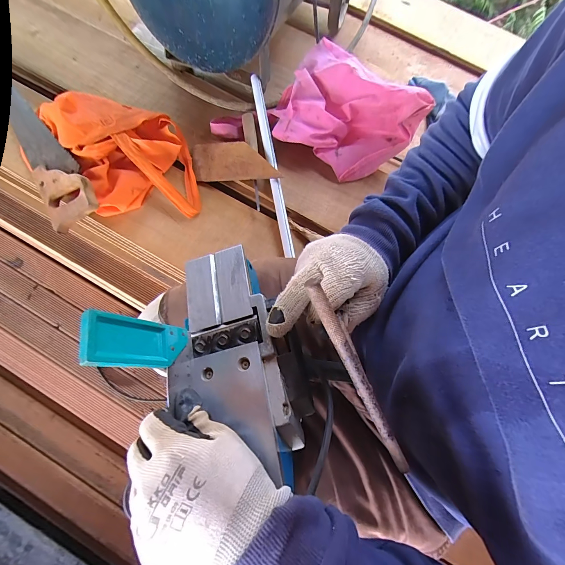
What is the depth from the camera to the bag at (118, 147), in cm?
56.2
